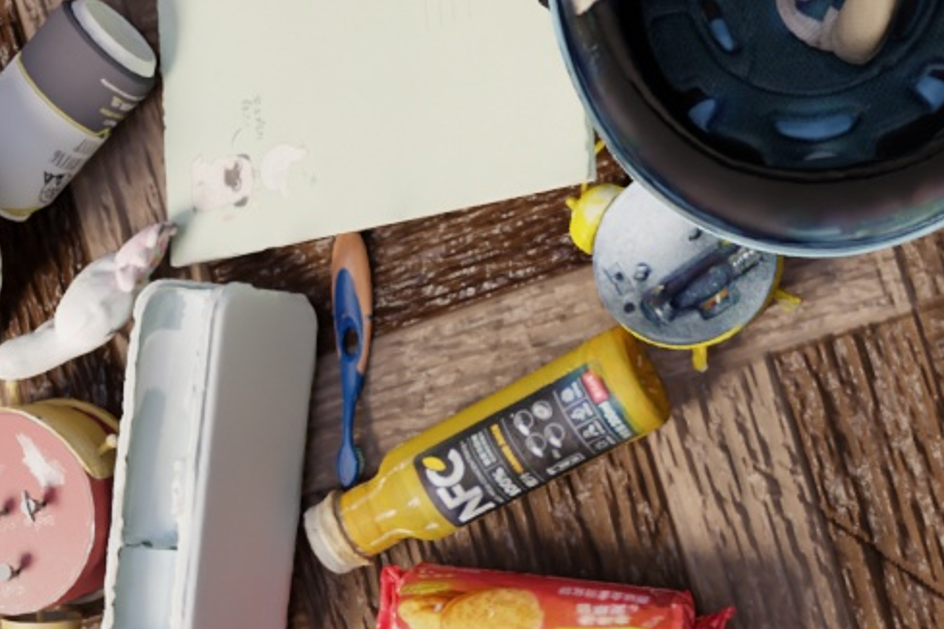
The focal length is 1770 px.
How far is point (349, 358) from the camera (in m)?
0.909
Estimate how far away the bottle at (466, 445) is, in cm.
87.1
